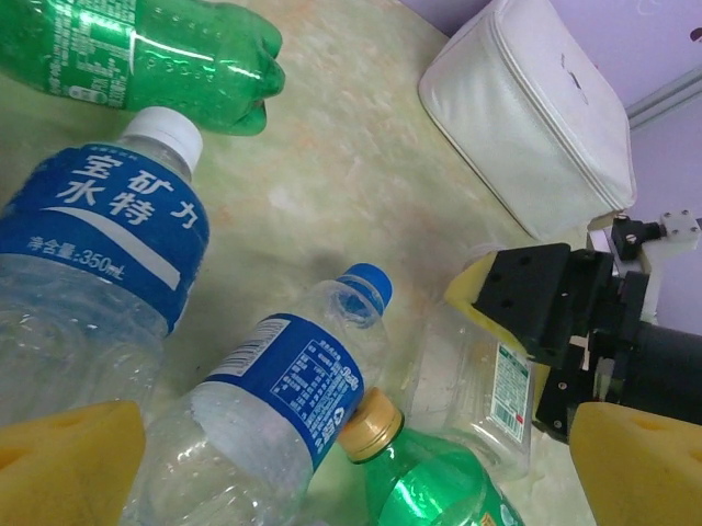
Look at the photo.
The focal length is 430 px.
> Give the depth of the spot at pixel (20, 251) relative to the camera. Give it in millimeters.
117
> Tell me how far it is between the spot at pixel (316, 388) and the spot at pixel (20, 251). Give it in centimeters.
10.1
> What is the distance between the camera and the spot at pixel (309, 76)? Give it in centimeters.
32.2
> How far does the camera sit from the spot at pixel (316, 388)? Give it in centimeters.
15.9
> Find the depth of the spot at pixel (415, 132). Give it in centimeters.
38.9
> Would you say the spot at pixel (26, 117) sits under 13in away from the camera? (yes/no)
Yes
